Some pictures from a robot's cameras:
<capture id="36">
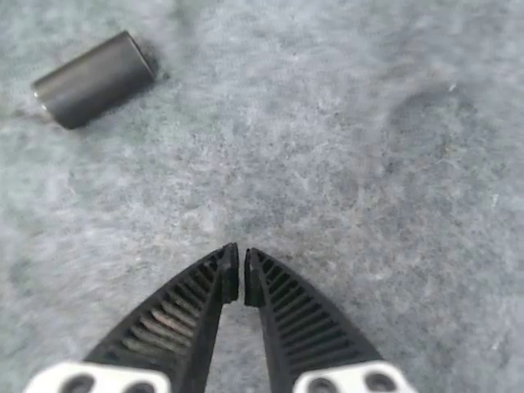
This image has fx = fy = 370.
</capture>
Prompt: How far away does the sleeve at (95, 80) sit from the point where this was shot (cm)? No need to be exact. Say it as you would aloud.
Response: Twelve centimetres.

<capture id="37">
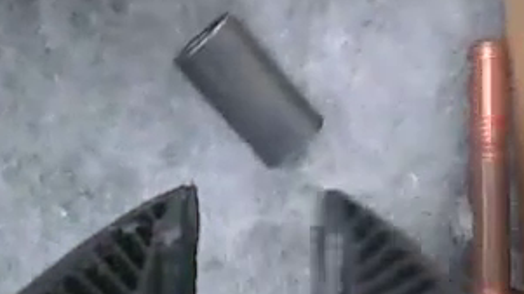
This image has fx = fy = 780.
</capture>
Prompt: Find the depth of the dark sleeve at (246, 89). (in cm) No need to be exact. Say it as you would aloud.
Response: Eighteen centimetres.

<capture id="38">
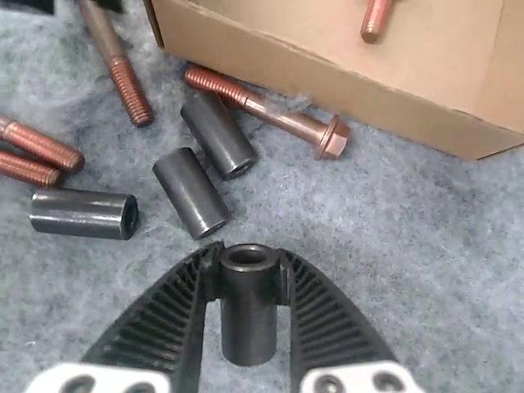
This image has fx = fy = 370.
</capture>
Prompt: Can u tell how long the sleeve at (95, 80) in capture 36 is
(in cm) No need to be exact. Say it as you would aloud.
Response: Four centimetres.

